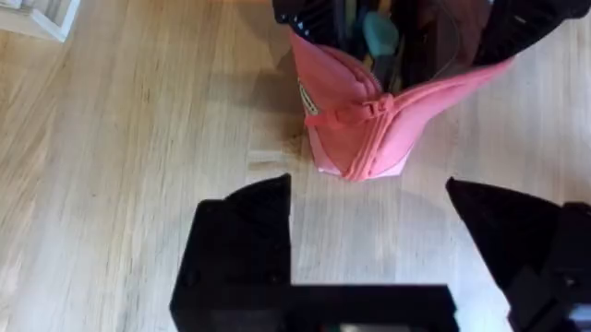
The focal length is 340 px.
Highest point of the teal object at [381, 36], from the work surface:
42 millimetres
